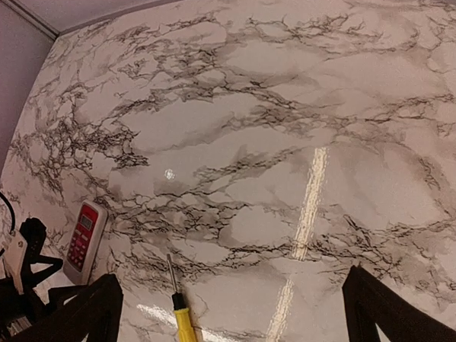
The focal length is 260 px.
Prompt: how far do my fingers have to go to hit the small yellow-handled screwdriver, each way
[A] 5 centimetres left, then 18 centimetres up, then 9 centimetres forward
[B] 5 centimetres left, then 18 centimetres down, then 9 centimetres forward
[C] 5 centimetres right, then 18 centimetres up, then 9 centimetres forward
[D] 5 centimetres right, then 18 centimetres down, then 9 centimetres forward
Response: [B] 5 centimetres left, then 18 centimetres down, then 9 centimetres forward

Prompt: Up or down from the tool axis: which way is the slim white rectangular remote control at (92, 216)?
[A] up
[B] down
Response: [B] down

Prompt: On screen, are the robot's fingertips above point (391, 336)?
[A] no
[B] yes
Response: [B] yes

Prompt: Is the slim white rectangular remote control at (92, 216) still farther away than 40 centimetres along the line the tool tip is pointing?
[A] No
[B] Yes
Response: [A] No

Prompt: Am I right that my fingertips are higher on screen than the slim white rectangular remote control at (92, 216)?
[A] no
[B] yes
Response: [A] no

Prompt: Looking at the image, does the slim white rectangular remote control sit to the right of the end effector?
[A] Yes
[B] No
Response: [B] No

